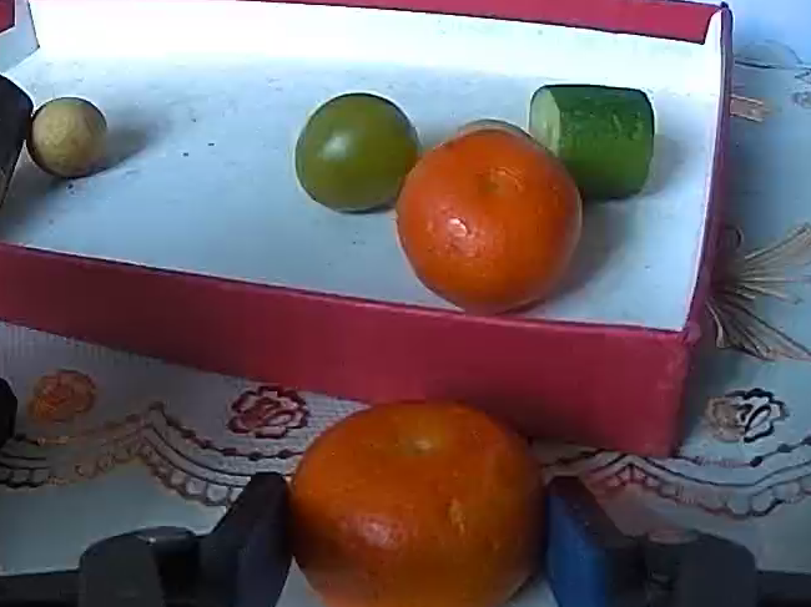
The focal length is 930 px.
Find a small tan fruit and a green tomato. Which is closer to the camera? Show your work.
Small tan fruit: at (69, 137), depth ≈ 28.9 cm
Green tomato: at (356, 153), depth ≈ 25.1 cm
Depths: 25.1 < 28.9
Answer: green tomato
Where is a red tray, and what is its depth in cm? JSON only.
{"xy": [222, 328], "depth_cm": 20.1}
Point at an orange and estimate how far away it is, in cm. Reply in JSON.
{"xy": [418, 517], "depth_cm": 12.7}
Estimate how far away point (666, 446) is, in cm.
18.2
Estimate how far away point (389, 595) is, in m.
0.13
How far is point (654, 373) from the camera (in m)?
0.17
